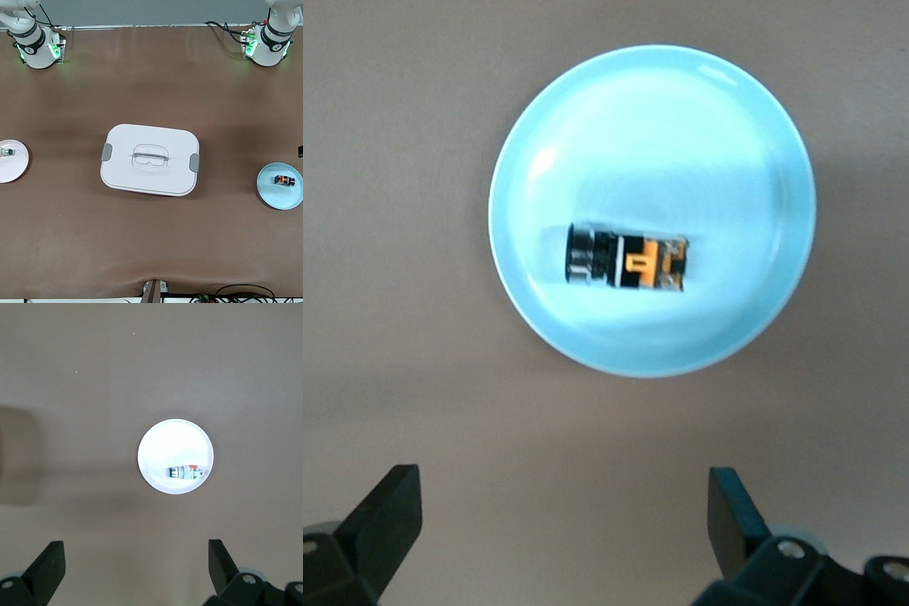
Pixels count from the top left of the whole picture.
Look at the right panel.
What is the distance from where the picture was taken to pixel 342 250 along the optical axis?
29.3 centimetres

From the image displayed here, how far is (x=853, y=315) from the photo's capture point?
318 millimetres

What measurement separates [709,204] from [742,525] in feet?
0.685

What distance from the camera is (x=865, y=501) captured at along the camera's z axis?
35.2 cm

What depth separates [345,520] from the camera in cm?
11.5

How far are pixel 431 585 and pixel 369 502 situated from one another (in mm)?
289

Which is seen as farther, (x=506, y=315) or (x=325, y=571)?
(x=506, y=315)

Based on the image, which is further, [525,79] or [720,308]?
[720,308]

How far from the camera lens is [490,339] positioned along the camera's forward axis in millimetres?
311

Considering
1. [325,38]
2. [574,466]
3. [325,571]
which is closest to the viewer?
[325,571]

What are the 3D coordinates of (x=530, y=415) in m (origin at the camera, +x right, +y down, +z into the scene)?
(-0.050, 0.075, 0.325)

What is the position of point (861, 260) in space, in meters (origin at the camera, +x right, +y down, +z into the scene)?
(0.160, -0.026, 0.309)

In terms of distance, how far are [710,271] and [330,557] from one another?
246mm

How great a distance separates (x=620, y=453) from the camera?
334mm

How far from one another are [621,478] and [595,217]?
0.593 ft

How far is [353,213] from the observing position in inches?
11.35

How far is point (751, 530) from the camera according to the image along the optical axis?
11.5 centimetres
